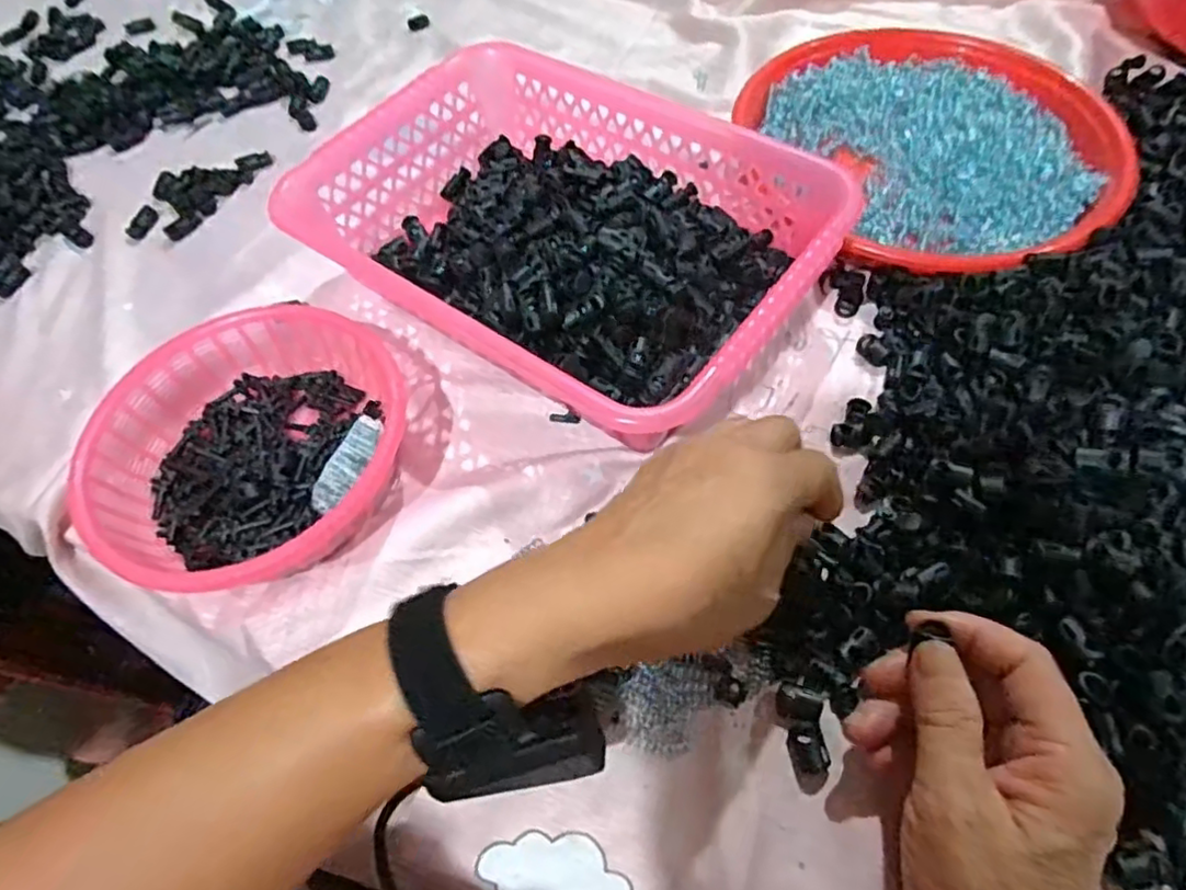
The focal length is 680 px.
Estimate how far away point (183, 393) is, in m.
0.356
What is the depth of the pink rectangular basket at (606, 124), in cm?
43.1
